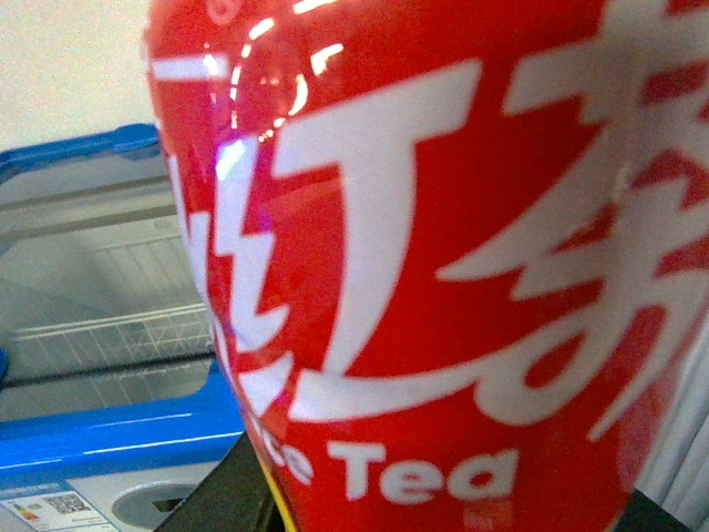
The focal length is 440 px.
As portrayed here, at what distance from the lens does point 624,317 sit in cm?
5.7

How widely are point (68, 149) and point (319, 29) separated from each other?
2.767 feet

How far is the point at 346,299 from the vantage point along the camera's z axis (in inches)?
2.16

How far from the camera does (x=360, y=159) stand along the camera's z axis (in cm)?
5.0

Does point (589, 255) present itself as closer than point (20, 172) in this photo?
Yes

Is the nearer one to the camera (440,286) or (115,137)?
(440,286)

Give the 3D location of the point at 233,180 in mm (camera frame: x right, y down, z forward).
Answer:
(-15, -11, 55)

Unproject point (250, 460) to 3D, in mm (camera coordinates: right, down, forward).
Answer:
(-16, 29, 67)

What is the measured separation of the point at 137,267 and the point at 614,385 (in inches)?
32.31

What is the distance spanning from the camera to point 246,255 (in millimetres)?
58

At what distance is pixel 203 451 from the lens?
0.30m

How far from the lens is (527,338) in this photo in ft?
0.18

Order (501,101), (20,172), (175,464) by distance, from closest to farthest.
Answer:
(501,101) → (175,464) → (20,172)

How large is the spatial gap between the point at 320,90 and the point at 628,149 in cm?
3.7

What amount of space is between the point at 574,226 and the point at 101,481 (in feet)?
1.24

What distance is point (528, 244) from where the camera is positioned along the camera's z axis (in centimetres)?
5.1

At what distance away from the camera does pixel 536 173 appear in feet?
0.16

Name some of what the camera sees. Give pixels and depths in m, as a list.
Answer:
- fridge (111,432): 0.314 m
- drink (443,222): 0.050 m
